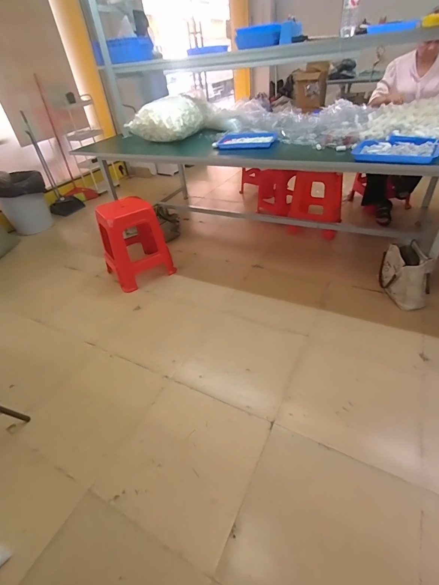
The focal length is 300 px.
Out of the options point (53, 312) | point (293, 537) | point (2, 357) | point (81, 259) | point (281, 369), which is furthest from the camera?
point (81, 259)

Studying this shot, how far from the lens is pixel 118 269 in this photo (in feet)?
6.270

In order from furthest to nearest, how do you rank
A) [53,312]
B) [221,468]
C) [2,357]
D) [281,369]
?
[53,312] → [2,357] → [281,369] → [221,468]

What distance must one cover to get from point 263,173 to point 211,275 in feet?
3.742

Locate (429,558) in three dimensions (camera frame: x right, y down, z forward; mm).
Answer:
(575, 729, 820)

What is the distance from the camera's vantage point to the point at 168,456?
1100mm

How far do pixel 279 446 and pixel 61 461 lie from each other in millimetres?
830

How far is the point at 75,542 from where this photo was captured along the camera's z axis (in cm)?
93.1

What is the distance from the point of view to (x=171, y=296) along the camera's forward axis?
1.866 meters

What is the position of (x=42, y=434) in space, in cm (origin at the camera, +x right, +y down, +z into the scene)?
(-73.2, 58.8, 123.7)

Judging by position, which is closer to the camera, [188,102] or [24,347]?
[24,347]

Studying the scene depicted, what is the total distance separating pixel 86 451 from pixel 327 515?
35.05 inches

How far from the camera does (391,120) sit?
153.1 cm

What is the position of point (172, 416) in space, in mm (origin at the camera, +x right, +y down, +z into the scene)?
(-191, 504, 1216)

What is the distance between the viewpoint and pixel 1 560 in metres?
0.895

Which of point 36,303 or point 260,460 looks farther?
point 36,303

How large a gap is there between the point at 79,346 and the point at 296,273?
135.4 centimetres

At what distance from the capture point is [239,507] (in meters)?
0.959

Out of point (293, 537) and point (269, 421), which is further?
point (269, 421)

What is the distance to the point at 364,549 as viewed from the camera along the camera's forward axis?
2.848ft

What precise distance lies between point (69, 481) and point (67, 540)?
0.185 metres

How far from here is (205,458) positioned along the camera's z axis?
1.083m

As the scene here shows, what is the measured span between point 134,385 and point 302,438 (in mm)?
744
